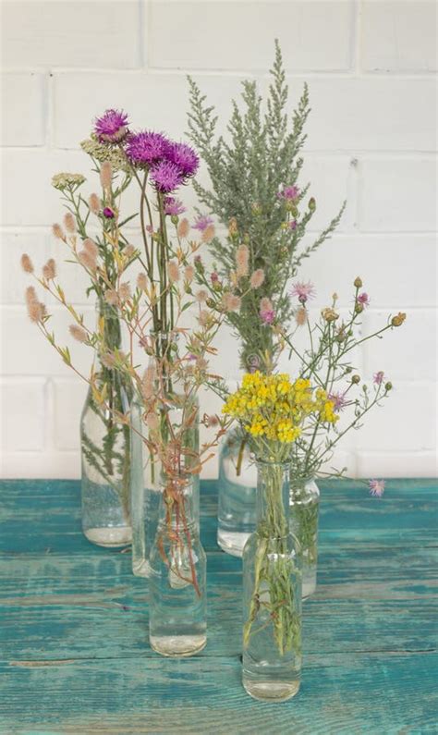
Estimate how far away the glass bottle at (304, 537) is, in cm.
103.3
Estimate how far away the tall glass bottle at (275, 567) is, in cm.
86.8
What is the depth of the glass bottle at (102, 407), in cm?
114.5
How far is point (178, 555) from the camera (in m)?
0.928
